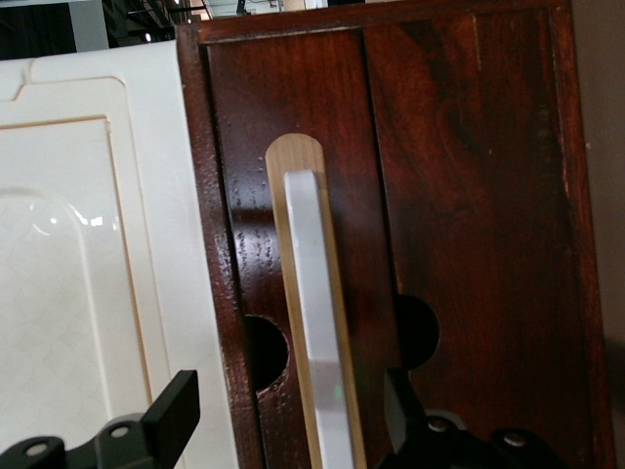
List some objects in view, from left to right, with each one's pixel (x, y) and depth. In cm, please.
1. white cabinet door: [105, 295]; 19.4 cm
2. white wooden handle: [305, 216]; 16.2 cm
3. dark brown wooden cabinet: [449, 134]; 19.1 cm

